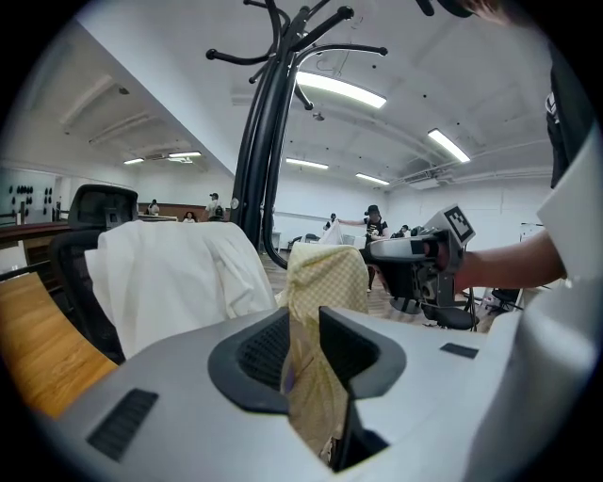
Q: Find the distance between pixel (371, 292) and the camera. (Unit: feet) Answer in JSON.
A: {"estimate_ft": 8.1}
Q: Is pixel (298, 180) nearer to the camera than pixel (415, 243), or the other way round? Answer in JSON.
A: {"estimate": "pixel (415, 243)"}
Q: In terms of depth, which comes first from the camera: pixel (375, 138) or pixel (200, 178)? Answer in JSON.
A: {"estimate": "pixel (375, 138)"}
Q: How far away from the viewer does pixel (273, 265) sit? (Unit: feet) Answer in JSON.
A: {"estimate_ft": 11.2}
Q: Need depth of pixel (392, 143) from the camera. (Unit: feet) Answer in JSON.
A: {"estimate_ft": 9.0}
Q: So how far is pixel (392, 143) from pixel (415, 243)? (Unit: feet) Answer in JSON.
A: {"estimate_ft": 13.5}
